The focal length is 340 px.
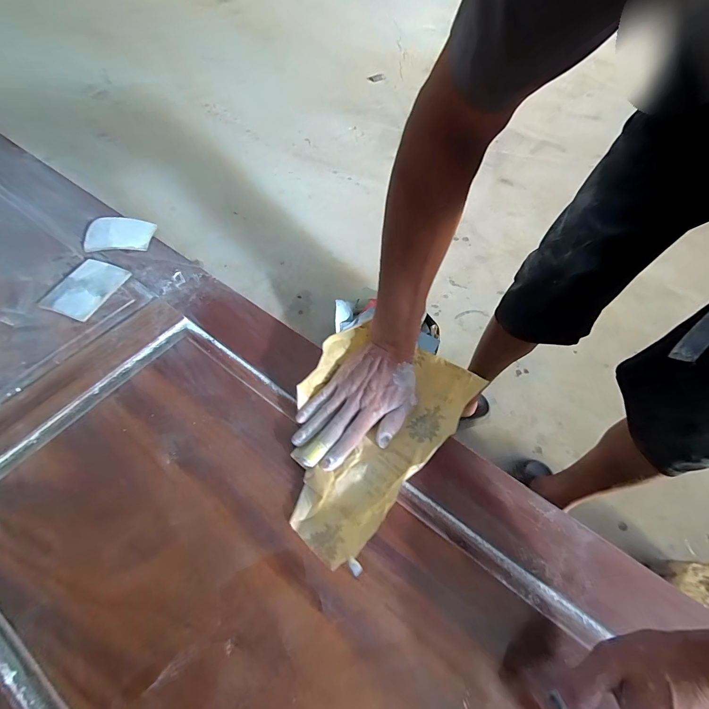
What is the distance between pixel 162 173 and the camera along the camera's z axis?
1331 mm

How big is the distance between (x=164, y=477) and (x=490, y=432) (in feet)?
2.395

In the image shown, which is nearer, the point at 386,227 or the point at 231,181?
the point at 386,227

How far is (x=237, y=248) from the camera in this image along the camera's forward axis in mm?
1116

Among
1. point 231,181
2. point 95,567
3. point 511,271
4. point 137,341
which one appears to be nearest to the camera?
point 95,567

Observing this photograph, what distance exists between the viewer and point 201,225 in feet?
3.747

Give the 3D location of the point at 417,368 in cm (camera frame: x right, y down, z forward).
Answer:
(8.6, 1.9, 45.6)

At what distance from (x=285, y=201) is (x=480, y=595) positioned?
52.02 inches

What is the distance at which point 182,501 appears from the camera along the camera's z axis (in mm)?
356

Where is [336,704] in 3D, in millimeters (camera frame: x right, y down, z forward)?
(-15, 294, 283)

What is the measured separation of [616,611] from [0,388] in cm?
72.0

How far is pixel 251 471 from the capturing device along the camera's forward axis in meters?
0.377

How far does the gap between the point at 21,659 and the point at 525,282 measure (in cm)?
69.5

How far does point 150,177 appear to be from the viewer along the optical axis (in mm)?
1304

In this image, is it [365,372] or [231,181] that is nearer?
[365,372]

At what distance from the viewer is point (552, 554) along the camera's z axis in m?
0.355

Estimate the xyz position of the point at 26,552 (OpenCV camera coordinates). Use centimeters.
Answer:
(-31.0, 18.7, 31.8)

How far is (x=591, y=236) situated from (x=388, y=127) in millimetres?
1458

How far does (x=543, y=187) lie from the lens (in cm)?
144.7

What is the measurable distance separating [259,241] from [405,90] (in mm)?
1308

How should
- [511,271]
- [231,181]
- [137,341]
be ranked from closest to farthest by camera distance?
[137,341], [511,271], [231,181]

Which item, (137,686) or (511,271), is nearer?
(137,686)

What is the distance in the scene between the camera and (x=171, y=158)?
1368 mm
